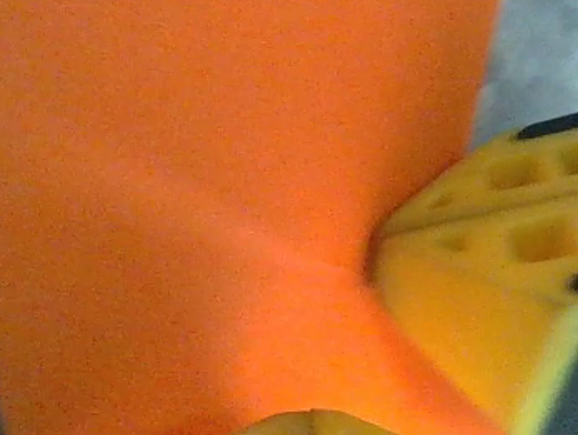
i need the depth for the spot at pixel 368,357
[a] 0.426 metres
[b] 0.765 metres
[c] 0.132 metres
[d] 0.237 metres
c

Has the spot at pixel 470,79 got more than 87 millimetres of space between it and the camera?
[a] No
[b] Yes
b

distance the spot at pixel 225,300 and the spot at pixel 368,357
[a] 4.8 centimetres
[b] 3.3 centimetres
a

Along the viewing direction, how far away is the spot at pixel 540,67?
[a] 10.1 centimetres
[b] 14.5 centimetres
b

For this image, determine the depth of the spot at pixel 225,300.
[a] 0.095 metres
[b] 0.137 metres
a

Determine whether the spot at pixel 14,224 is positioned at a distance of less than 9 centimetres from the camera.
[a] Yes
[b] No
a

